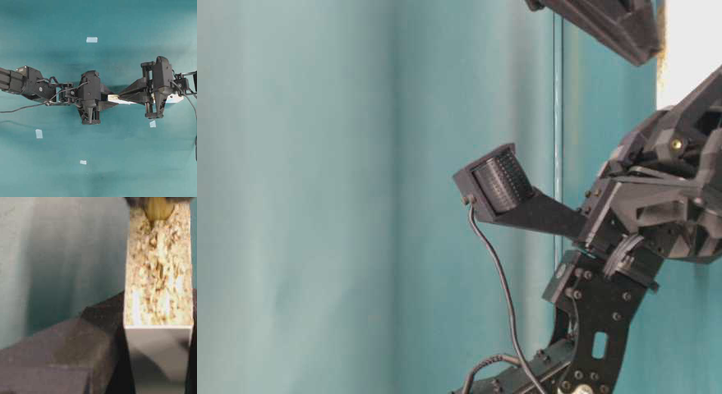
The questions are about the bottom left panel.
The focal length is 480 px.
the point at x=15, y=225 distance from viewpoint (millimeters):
180
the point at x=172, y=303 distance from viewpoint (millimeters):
120
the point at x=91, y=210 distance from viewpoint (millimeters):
181
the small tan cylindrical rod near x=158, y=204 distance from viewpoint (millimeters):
132
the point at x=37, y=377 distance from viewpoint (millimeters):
84
